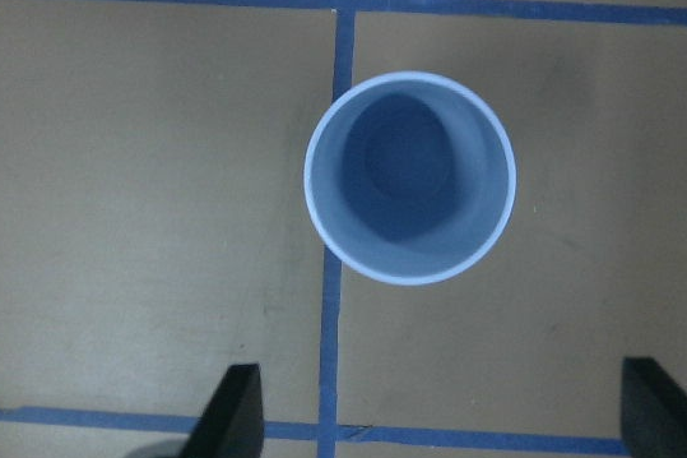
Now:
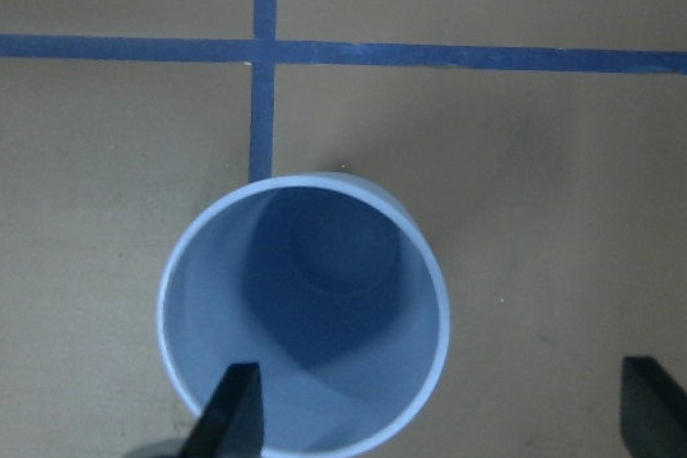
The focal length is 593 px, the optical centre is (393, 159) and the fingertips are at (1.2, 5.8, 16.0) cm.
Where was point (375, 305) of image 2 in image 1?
[434, 207]
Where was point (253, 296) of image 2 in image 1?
[345, 191]
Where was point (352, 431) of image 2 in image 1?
[422, 269]
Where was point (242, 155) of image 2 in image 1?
[327, 85]
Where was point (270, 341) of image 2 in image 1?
[362, 223]
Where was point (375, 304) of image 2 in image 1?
[433, 206]
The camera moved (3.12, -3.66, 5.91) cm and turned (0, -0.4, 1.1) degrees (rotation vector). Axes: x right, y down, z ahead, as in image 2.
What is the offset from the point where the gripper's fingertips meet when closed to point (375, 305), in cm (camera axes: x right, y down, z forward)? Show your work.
Same point in image 1: (434, 207)
Lens distortion: small
With the camera's turn undone = (434, 207) rotated by (0, 0.4, -1.1) degrees = (439, 206)
Shift in y = 206 - 305 = -99 px
Pixels from centre = 206 - 159 = 47 px
Depth = (focal length * move down - pixels from centre * move ahead) / shift = (593 * (-3.66) - 47 * 5.91) / (-99) = (-2170.38 - 277.77) / (-99) = -2448.15 / (-99) = 24.7 cm
Right of the camera = (x - centre x) * depth / focal length = (375 - 393) * 24.7 / 593 = -0.7 cm
Down from the camera = (y - centre y) * depth / focal length = (305 - 159) * 24.7 / 593 = 6.1 cm
Offset = (right, down, depth) - fingertips = (-0.7, 6.1, 24.7) - (1.2, 5.8, 16.0) = (-1.9, 0.3, 8.7) cm
Would the fingertips close on that exact spot? no
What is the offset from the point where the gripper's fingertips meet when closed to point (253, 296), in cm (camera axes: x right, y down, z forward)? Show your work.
Same point in image 1: (345, 191)
Lens distortion: small
With the camera's turn undone = (345, 191) rotated by (0, 0.4, -1.1) degrees = (350, 192)
Shift in y = 192 - 296 = -104 px
Pixels from centre = 192 - 159 = 33 px
Depth = (focal length * move down - pixels from centre * move ahead) / shift = (593 * (-3.66) - 33 * 5.91) / (-104) = (-2170.38 - 195.03) / (-104) = -2365.41 / (-104) = 22.7 cm
Right of the camera = (x - centre x) * depth / focal length = (253 - 393) * 22.7 / 593 = -5.4 cm
Down from the camera = (y - centre y) * depth / focal length = (296 - 159) * 22.7 / 593 = 5.2 cm
Offset = (right, down, depth) - fingertips = (-5.4, 5.2, 22.7) - (1.2, 5.8, 16.0) = (-6.6, -0.6, 6.7) cm
Would the fingertips close on that exact spot? no
